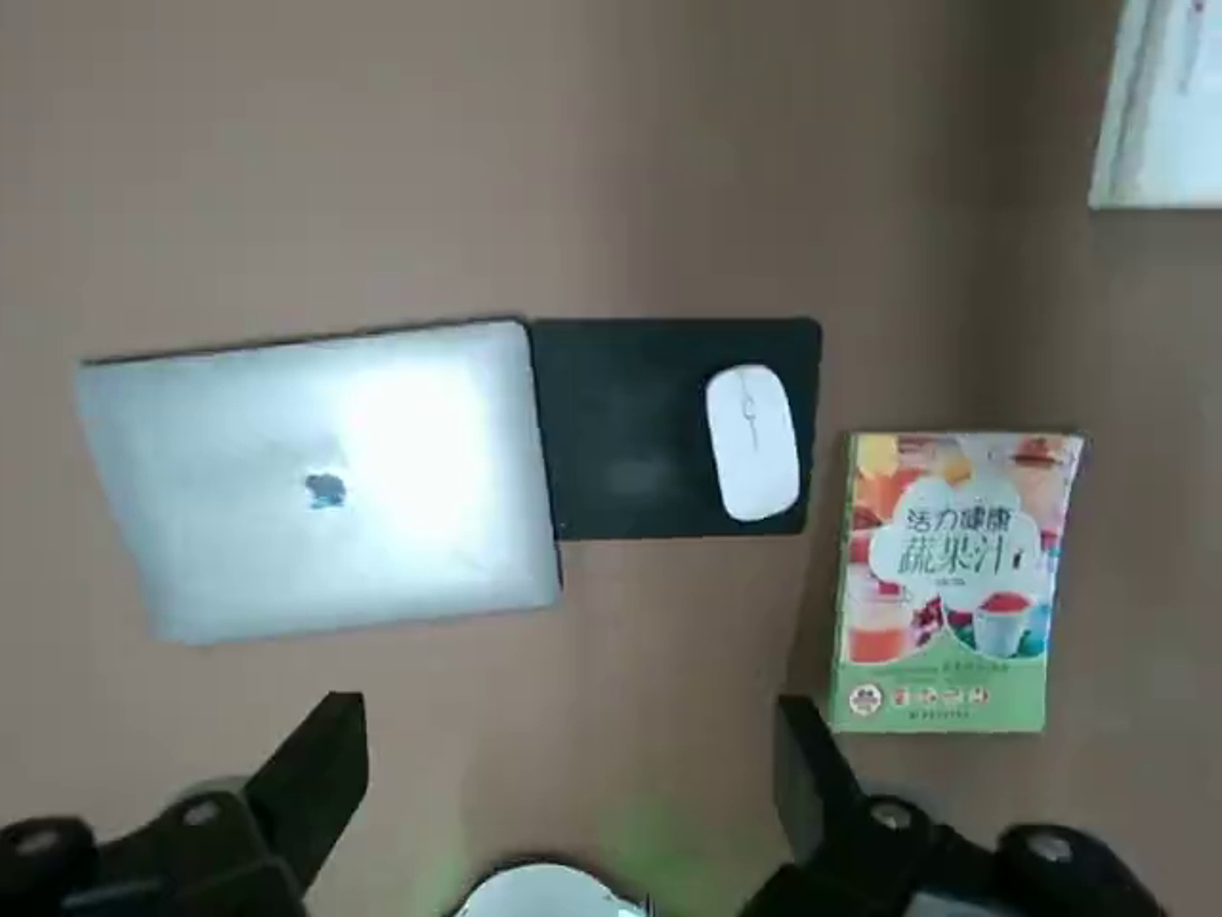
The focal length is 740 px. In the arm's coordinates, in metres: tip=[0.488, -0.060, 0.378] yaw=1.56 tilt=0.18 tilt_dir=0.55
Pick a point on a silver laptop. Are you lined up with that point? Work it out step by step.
Silver laptop: pixel (346, 482)
Spot straight below the gripper: (560, 395)
Gap right in the image ≈ -0.150 m
Gap up in the image ≈ -0.057 m
Image right, in the arm's axes = (cos(yaw), sin(yaw)) = (cos(1.56), sin(1.56)) = (0.011, 1.000)
Image up, in the arm's axes = (-sin(yaw), cos(yaw)) = (-1.000, 0.011)
Move = gap right * image right + gap up * image up = -0.150 * (0.011, 1.000) + (-0.057) * (-1.000, 0.011) = (0.055, -0.151) m
Target = tip + move = (0.488, -0.060) + (0.055, -0.151) = (0.543, -0.211) m
Length of the move = sqrt(0.055^2 + (-0.151)^2) = 0.161 m
Lined up (within 0.02 m)? 0.161 >= 0.02, so no
